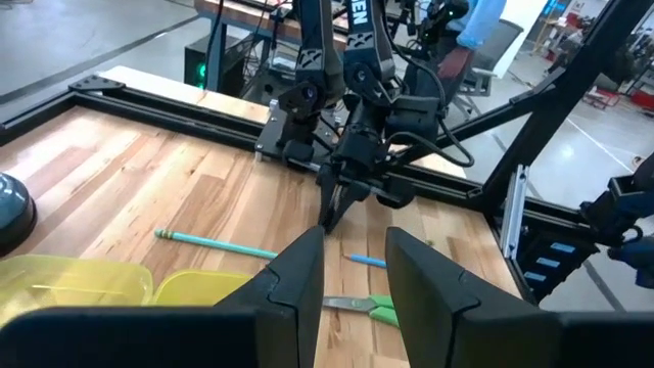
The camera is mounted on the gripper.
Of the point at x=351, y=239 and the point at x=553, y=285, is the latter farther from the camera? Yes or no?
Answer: yes
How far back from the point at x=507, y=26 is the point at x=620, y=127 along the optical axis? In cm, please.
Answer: It's 124.5 cm farther away.
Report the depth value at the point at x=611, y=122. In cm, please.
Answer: Roughly 481.5 cm from the viewpoint.
